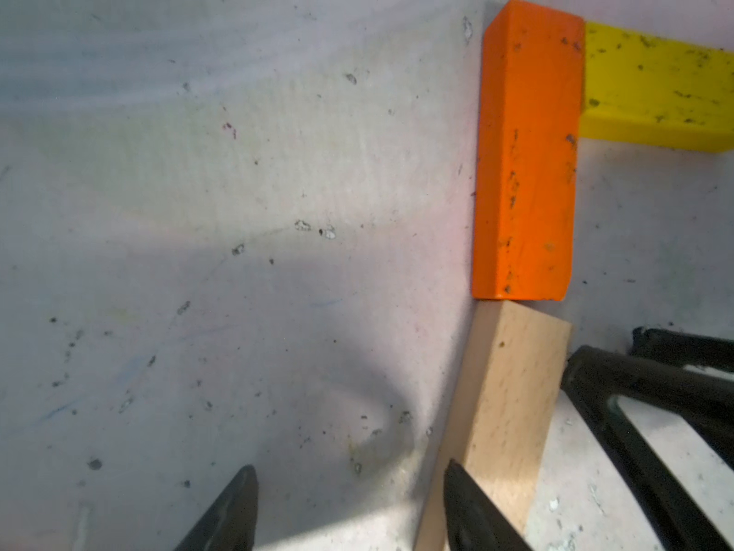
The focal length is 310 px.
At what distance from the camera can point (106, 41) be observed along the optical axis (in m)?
0.081

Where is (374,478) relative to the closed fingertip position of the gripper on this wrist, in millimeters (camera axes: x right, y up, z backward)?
(7, -6, -6)

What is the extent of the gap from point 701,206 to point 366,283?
0.490 ft

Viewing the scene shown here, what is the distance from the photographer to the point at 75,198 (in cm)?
7.8

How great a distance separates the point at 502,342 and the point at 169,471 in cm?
10.3

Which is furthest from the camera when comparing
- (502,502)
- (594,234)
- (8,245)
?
(594,234)

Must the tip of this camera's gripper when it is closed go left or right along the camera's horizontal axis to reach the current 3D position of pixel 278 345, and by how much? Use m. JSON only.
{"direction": "left", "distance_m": 0.022}

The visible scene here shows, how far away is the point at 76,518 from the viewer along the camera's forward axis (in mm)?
75

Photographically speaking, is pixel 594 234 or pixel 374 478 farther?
pixel 594 234

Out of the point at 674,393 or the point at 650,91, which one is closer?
the point at 674,393

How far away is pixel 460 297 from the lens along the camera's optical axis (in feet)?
0.351

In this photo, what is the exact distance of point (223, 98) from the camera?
8.9 centimetres

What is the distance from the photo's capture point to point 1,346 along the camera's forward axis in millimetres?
72

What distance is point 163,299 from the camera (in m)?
0.083

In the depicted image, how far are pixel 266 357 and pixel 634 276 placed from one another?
5.64 inches

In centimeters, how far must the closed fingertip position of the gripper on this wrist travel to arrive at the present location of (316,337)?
3.9

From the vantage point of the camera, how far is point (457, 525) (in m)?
0.078

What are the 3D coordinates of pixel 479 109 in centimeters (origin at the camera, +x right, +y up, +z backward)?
(3.8, 5.2, -11.1)

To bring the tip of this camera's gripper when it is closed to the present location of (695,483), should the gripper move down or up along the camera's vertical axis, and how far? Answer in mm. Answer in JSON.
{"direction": "down", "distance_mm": 30}

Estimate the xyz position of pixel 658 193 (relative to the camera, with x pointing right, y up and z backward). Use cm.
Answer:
(11.6, 3.0, -13.3)

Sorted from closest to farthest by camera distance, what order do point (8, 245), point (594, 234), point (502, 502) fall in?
point (8, 245), point (502, 502), point (594, 234)

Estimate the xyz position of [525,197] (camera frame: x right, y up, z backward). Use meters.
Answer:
(0.048, 0.022, -0.099)

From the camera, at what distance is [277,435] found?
90mm

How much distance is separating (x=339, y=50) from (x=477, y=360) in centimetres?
9.9

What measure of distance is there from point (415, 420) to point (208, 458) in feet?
0.212

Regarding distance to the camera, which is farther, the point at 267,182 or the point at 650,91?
the point at 650,91

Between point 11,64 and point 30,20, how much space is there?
12mm
